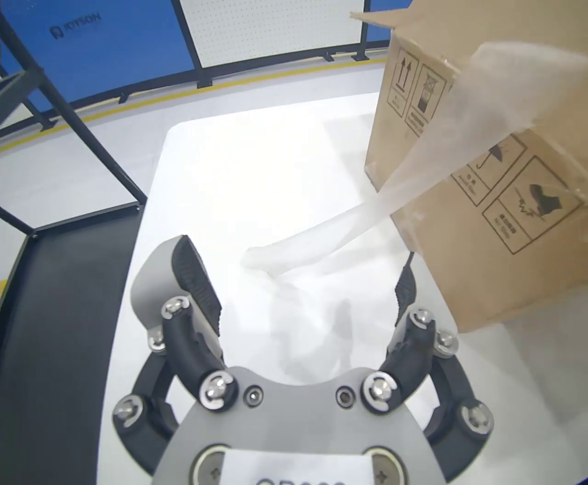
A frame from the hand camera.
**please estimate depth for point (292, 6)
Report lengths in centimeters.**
162.4 centimeters

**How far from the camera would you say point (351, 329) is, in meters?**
0.208 meters

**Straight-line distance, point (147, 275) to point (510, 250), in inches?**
7.6 inches

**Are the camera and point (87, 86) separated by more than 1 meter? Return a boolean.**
True

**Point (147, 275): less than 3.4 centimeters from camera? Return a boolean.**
False

